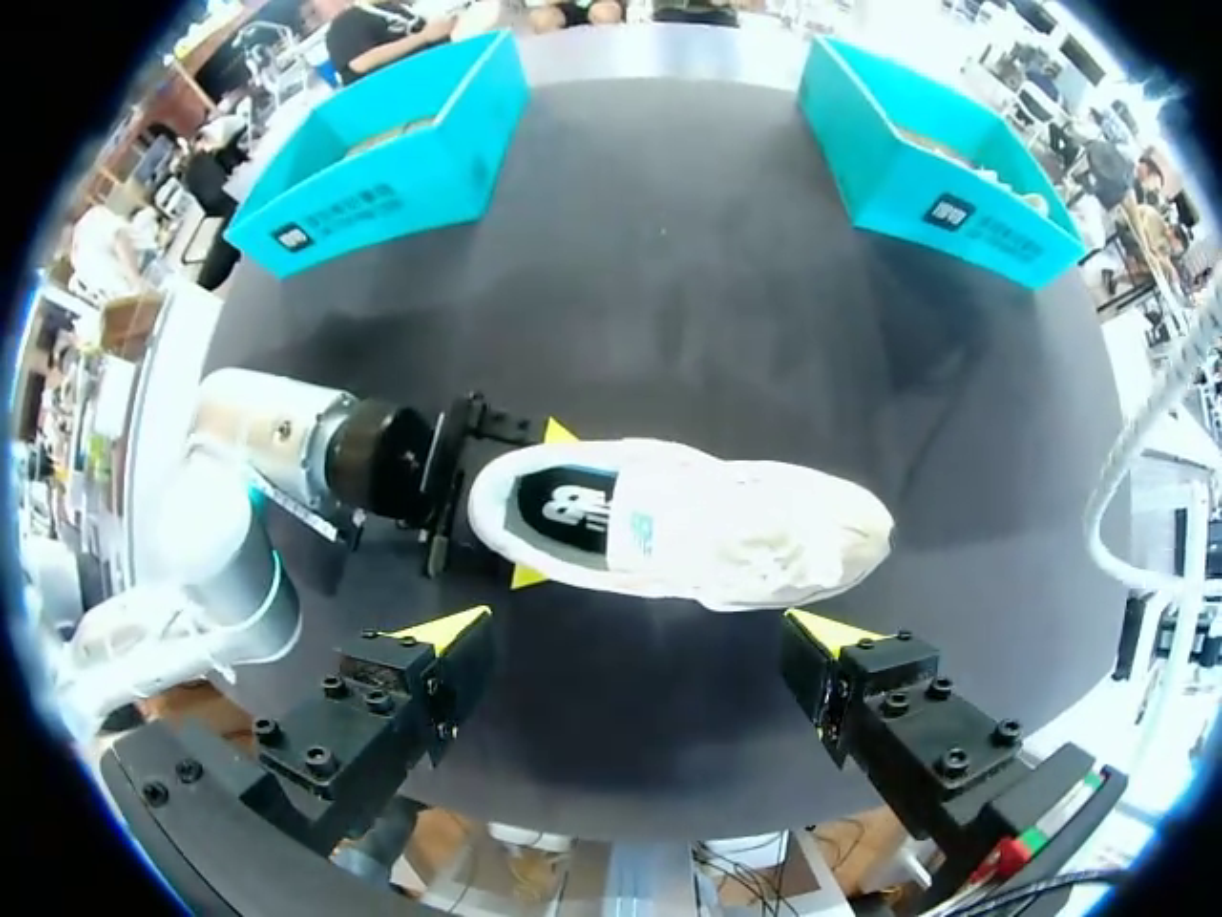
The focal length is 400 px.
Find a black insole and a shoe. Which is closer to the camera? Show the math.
Black insole: pixel (566, 497), depth ~ 26.7 cm
Shoe: pixel (631, 516), depth ~ 22.2 cm
Depths: 22.2 < 26.7
Closer: shoe
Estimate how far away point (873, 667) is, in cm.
6.0
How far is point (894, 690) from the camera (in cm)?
5.7
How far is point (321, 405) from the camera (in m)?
0.22
